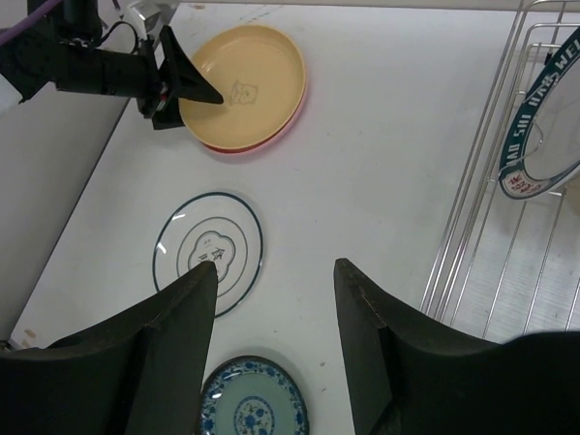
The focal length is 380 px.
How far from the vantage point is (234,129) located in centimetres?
57.2

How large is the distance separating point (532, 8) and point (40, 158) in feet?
2.63

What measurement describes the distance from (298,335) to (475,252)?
0.719 feet

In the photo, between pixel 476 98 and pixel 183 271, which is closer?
pixel 476 98

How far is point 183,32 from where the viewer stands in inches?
28.19

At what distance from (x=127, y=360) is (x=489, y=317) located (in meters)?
0.40

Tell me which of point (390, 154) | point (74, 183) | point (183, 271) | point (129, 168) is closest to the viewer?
point (390, 154)

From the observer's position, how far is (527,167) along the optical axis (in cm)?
36.5

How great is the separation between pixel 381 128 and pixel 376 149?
1.19 inches

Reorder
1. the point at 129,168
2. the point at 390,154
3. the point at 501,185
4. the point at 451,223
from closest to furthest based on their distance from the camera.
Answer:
the point at 501,185 → the point at 451,223 → the point at 390,154 → the point at 129,168

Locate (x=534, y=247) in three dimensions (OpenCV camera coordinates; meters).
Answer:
(0.248, 0.030, 0.385)

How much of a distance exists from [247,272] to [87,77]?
12.03 inches

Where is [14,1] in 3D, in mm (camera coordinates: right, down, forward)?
(-438, -343, 600)

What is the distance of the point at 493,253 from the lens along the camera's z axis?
39.9 centimetres

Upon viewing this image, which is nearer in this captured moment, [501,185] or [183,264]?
[501,185]

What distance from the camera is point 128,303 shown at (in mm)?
571

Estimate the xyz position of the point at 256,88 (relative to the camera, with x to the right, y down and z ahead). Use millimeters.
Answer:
(-51, -195, 579)

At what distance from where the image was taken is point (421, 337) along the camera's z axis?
2.87 inches

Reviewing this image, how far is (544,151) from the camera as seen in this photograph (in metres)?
0.35

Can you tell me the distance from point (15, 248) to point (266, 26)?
1.973 feet

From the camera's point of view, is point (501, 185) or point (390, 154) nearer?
point (501, 185)

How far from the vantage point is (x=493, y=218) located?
1.342 feet

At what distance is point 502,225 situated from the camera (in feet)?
1.32
